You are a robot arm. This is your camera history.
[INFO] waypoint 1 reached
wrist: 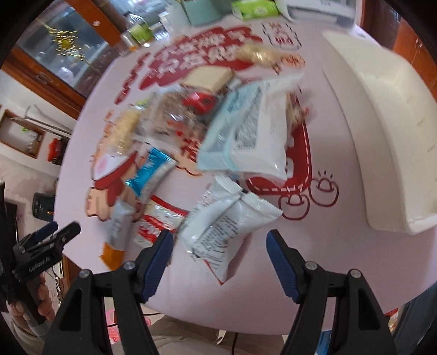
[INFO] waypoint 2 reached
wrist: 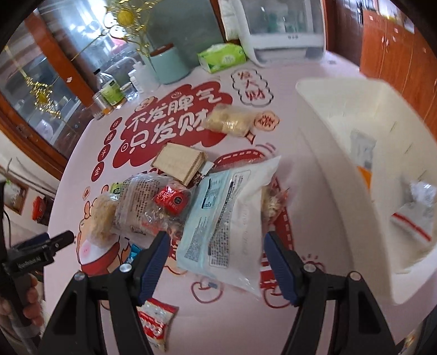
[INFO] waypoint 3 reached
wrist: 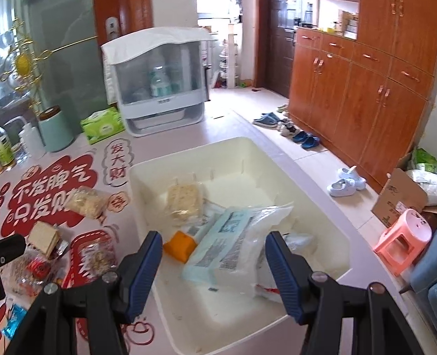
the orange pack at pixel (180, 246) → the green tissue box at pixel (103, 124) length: 45.8 centimetres
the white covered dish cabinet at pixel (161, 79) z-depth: 50.1 centimetres
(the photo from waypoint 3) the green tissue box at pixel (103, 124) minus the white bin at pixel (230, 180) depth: 12.5 centimetres
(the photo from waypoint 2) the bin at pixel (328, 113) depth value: 24.5 centimetres
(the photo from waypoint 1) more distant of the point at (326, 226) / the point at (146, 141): the point at (146, 141)
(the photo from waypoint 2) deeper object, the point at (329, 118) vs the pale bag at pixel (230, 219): the point at (329, 118)
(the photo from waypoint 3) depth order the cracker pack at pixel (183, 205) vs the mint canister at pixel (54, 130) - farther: the mint canister
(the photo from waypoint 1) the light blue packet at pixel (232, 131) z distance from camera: 16.4 centimetres
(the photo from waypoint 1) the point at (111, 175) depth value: 27.4 centimetres
